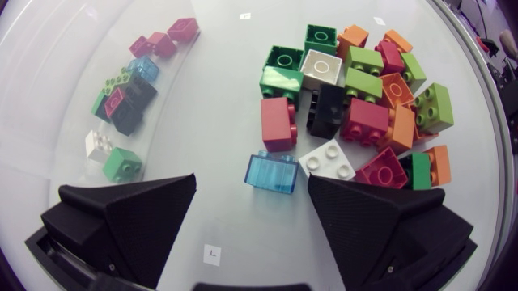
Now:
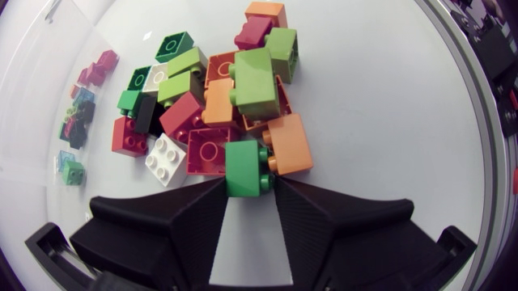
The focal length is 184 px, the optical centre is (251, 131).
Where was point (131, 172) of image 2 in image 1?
hidden
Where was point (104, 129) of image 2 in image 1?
[191, 111]
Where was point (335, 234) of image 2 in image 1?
on the gripper
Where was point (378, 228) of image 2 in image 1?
on the gripper
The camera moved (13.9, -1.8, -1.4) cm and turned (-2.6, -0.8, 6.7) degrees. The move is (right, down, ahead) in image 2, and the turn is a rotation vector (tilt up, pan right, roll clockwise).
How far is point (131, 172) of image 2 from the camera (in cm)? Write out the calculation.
Same point in image 1: hidden, so can't triangulate
Depth ≈ 15.8 cm
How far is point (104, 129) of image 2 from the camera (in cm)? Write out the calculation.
Same point in image 1: (191, 111)
Lens distortion: too large to triangulate
Depth ≈ 19.2 cm
